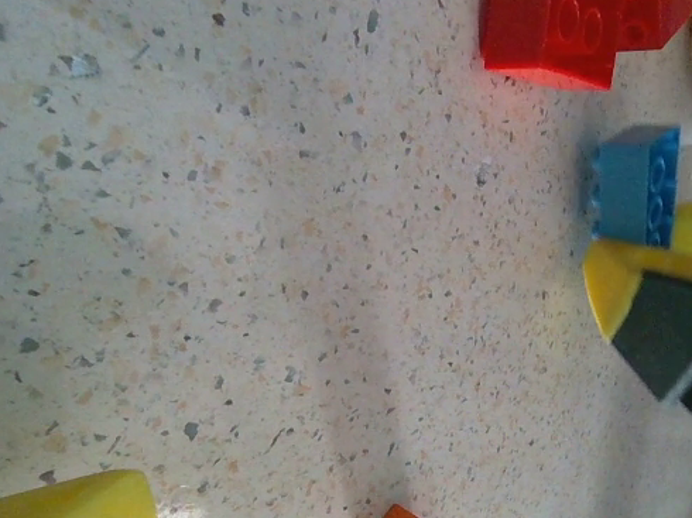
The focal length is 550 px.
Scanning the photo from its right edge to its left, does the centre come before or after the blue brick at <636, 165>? after
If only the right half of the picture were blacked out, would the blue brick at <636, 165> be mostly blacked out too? yes
